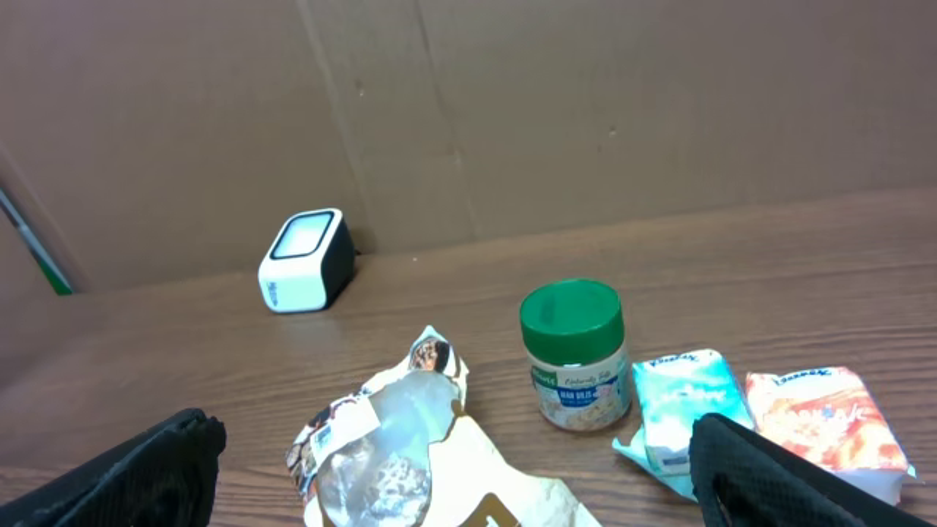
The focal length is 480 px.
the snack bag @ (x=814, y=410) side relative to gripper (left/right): right
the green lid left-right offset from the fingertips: right: 6.7 centimetres
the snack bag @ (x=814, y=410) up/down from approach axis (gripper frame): down: 9.2 centimetres
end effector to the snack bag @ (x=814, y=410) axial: 11.0 centimetres
